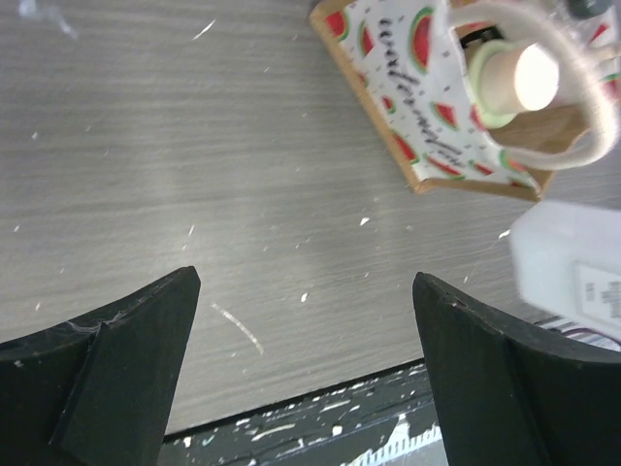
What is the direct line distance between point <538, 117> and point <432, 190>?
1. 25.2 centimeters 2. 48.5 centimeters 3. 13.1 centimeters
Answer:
3
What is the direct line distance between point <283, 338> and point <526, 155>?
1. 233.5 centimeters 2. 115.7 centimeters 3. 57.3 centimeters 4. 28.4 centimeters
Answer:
4
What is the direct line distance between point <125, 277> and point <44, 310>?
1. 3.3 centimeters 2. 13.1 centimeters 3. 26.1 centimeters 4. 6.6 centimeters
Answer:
4
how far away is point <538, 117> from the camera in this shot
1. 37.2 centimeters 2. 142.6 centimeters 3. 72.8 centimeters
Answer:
1
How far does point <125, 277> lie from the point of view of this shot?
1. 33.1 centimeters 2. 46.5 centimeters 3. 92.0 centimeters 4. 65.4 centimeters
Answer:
1
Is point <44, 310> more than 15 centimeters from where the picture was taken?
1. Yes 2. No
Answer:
1
